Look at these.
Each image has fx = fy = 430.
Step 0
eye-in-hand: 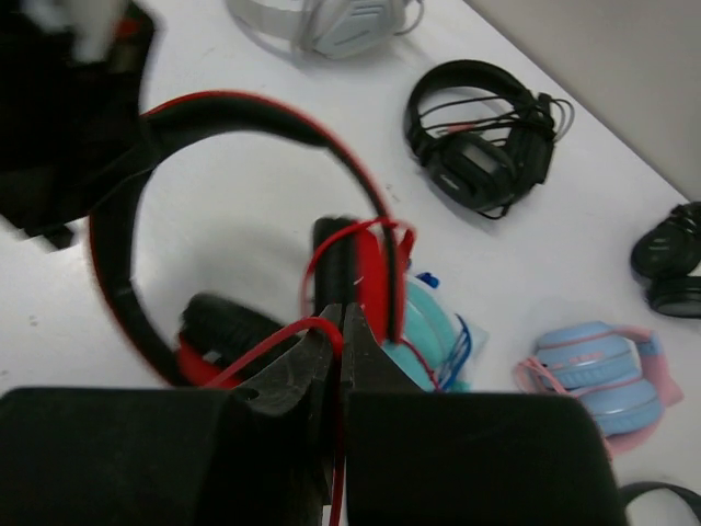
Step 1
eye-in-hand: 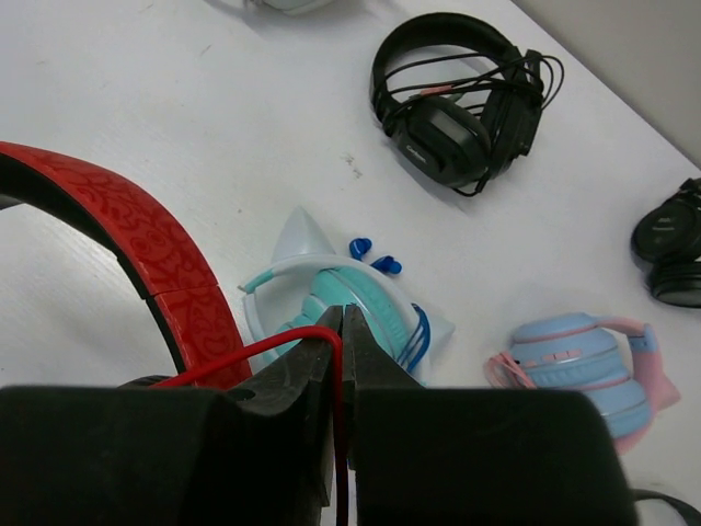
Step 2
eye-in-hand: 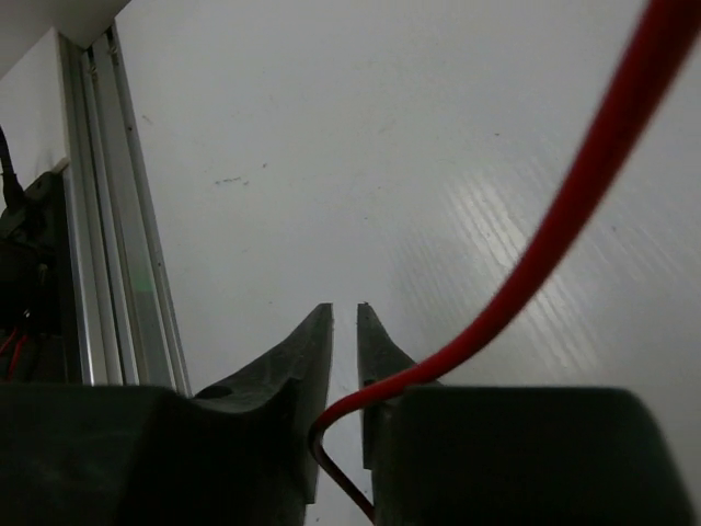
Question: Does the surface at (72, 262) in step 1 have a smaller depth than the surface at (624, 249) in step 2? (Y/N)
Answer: N

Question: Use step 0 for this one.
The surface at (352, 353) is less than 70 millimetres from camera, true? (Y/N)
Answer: N

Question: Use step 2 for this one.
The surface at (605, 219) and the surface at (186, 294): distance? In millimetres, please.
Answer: 217 millimetres

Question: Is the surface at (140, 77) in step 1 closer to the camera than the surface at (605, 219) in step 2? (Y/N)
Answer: N

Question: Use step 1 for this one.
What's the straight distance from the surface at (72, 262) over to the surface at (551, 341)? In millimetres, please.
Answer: 387 millimetres

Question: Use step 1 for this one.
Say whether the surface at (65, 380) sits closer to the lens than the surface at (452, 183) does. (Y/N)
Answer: Y

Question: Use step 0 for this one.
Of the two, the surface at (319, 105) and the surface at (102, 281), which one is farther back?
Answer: the surface at (319, 105)

